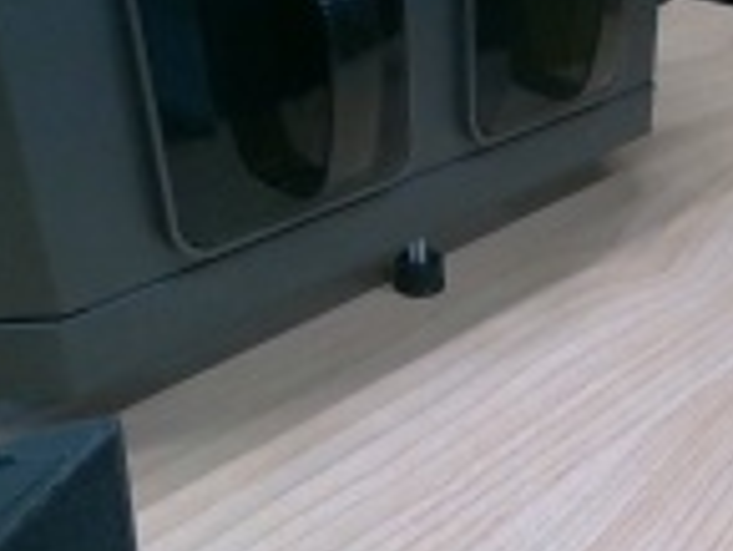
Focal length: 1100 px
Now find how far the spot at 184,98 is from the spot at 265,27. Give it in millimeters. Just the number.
24
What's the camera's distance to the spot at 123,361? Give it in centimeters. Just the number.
24.9
